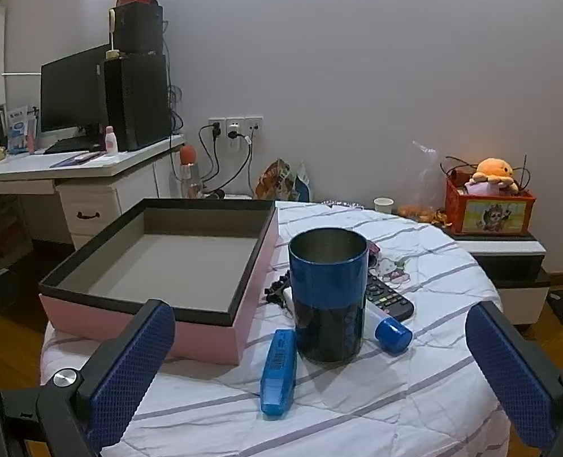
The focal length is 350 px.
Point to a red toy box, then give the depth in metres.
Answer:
(488, 211), 1.110 metres

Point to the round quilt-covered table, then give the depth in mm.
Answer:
(325,428), 229 mm

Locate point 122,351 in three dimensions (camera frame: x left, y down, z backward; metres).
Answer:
(0.044, 0.034, -0.084)

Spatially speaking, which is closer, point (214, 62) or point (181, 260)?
point (181, 260)

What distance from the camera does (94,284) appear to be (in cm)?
42.2

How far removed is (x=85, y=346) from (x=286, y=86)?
1234 millimetres

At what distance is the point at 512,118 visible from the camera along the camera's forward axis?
113.7cm

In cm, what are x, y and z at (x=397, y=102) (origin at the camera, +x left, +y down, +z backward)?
(-44.5, -48.8, -123.6)

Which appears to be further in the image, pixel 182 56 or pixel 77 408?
pixel 182 56

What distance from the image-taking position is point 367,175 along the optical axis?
4.534 ft

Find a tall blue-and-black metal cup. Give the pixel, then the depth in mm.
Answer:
[327,294], 267 mm

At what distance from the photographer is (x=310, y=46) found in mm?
1225

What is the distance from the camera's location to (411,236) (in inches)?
20.24

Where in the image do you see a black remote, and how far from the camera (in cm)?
(389, 299), 36.5 cm

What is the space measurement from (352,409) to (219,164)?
1.377 m

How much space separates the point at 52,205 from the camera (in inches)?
75.78

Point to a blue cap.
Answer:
[393, 334]

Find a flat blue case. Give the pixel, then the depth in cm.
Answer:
(279, 371), 27.8 cm

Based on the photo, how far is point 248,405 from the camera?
257mm

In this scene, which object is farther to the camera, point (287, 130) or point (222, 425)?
point (287, 130)

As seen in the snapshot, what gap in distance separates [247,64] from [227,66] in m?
0.090

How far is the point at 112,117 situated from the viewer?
1.170m

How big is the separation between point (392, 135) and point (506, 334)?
132.8 centimetres
